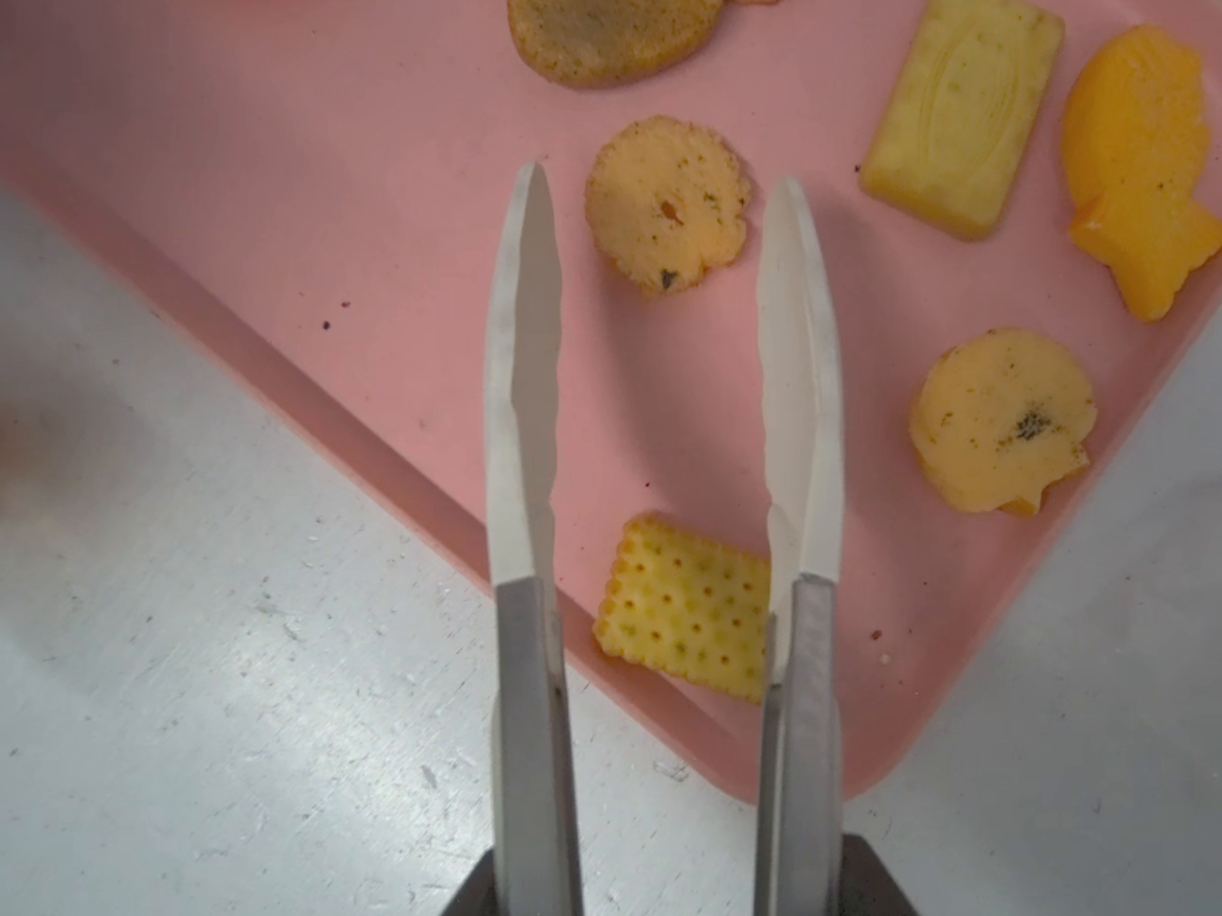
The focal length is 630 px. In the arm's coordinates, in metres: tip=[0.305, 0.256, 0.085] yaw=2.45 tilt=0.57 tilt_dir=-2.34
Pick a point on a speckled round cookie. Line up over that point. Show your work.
Speckled round cookie: at (666, 205)
Going straight down, the gripper lands at: (629, 757)
Error right in the image: about 0.008 m
Error up in the image: about 0.133 m
Image right, in the arm's axes = (cos(yaw), sin(yaw)) = (cos(2.45), sin(2.45)) = (-0.770, 0.638)
Image up, in the arm's axes = (-sin(yaw), cos(yaw)) = (-0.638, -0.770)
Move = error right * image right + error up * image up = 0.008 * (-0.770, 0.638) + 0.133 * (-0.638, -0.770) = (-0.091, -0.097) m
New position = tip + move = (0.305, 0.256) + (-0.091, -0.097) = (0.214, 0.159) m
Distance to move = sqrt((-0.091)^2 + (-0.097)^2) = 0.133 m
Already lined up (within 0.02 m)? 0.133 >= 0.02, so no
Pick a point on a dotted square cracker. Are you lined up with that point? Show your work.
Dotted square cracker: at (688, 606)
Going straight down, the gripper lands at: (629, 757)
Error right in the image: about 0.013 m
Error up in the image: about 0.036 m
Image right, in the arm's axes = (cos(yaw), sin(yaw)) = (cos(2.45), sin(2.45)) = (-0.770, 0.638)
Image up, in the arm's axes = (-sin(yaw), cos(yaw)) = (-0.638, -0.770)
Move = error right * image right + error up * image up = 0.013 * (-0.770, 0.638) + 0.036 * (-0.638, -0.770) = (-0.033, -0.019) m
New position = tip + move = (0.305, 0.256) + (-0.033, -0.019) = (0.272, 0.237) m
Distance to move = sqrt((-0.033)^2 + (-0.019)^2) = 0.038 m
Lined up (within 0.02 m)? 0.038 >= 0.02, so no
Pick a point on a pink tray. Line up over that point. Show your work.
Pink tray: at (268, 172)
Going straight down, the gripper lands at: (629, 757)
Error right in the image: about -0.096 m
Error up in the image: about 0.141 m
Image right, in the arm's axes = (cos(yaw), sin(yaw)) = (cos(2.45), sin(2.45)) = (-0.770, 0.638)
Image up, in the arm's axes = (-sin(yaw), cos(yaw)) = (-0.638, -0.770)
Move = error right * image right + error up * image up = -0.096 * (-0.770, 0.638) + 0.141 * (-0.638, -0.770) = (-0.016, -0.170) m
New position = tip + move = (0.305, 0.256) + (-0.016, -0.170) = (0.289, 0.086) m
Distance to move = sqrt((-0.016)^2 + (-0.170)^2) = 0.171 m
Already lined up (within 0.02 m)? 0.171 >= 0.02, so no
